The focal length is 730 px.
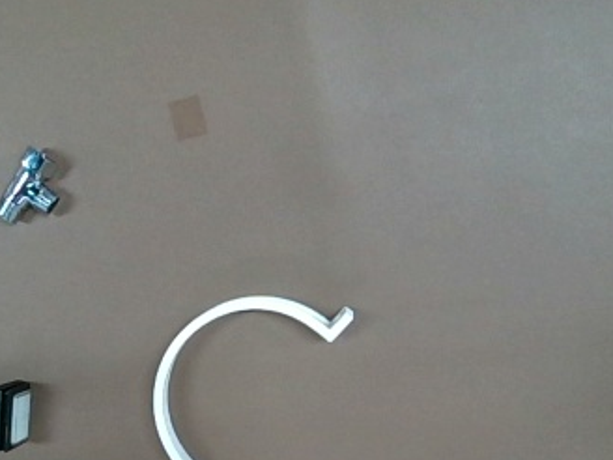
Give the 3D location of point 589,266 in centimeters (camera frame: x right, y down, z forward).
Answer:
(21.4, 2.9, 56.6)

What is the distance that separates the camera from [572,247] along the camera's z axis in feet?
1.86

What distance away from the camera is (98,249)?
0.55 meters

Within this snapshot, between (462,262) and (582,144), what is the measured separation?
12.2cm

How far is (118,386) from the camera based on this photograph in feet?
1.81

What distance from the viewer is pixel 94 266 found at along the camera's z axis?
0.55 meters

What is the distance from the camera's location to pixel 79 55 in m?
0.55

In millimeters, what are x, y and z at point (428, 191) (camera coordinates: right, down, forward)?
(91, -27, 561)

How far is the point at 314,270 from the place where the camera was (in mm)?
558

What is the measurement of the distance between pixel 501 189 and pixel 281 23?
205 millimetres

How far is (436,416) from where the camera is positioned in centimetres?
56.2

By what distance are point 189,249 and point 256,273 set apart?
55 millimetres

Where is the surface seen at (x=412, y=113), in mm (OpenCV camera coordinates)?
(77, -85, 560)

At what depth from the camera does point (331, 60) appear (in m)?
0.56

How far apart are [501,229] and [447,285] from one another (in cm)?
5.8

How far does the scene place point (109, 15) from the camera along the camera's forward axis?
1.810 ft

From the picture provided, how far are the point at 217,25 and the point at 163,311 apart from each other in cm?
21.8

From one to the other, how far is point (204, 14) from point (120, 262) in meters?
0.20
